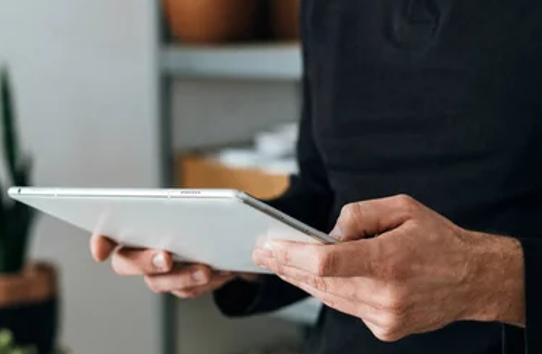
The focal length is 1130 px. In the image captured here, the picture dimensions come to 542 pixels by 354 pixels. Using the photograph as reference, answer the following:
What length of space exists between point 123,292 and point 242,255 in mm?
1373

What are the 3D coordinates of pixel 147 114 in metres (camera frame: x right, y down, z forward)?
(-0.25, -0.13, 2.31)

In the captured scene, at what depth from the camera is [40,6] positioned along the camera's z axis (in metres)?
2.15

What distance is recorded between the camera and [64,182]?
219 cm

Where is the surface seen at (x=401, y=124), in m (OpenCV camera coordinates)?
(0.12, -0.05, 1.05)

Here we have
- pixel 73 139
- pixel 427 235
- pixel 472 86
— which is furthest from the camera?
pixel 73 139

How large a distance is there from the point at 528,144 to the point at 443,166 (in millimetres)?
85

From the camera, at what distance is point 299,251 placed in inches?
30.2

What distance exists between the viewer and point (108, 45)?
2249mm

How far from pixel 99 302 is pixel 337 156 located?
4.10 feet

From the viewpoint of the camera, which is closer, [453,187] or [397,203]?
[397,203]

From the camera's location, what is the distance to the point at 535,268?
0.81 m

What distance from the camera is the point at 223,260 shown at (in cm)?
102

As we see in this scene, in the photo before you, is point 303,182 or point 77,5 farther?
point 77,5

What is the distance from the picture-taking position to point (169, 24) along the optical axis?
2.20 m

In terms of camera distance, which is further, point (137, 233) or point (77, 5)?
point (77, 5)

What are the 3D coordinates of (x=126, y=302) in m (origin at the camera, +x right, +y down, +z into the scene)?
(-0.30, 0.26, 2.31)

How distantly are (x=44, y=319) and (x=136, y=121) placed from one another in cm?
53

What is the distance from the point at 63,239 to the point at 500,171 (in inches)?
54.0

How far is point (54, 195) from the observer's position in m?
0.91

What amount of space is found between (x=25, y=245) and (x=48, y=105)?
0.35 meters

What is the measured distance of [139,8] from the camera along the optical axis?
2.29 metres

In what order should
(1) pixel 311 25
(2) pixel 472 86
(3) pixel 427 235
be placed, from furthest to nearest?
(1) pixel 311 25, (2) pixel 472 86, (3) pixel 427 235
